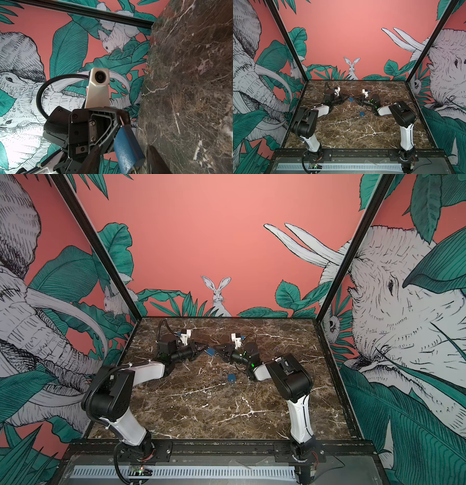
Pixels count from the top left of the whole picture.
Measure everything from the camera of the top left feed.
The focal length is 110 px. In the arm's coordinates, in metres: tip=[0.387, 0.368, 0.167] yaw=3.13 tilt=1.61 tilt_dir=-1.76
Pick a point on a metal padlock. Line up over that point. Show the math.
Metal padlock: at (128, 153)
Going straight down, the gripper lands at: (131, 153)
Offset right in the image ≈ -0.003 m
Offset up in the image ≈ 0.002 m
Image right, in the arm's axes = (cos(yaw), sin(yaw)) = (cos(3.13), sin(3.13)) = (-1.000, 0.012)
Image up, in the arm's axes = (-sin(yaw), cos(yaw)) = (-0.012, -1.000)
Move = offset right * image right + offset up * image up = -0.003 * (-1.000, 0.012) + 0.002 * (-0.012, -1.000) = (0.003, -0.002) m
Target = tip + move = (0.387, 0.368) + (0.003, -0.002) = (0.390, 0.366) m
Length of the move = sqrt(0.003^2 + (-0.002)^2) = 0.004 m
Lined up to begin with (within 0.02 m)? 0.004 < 0.02, so yes
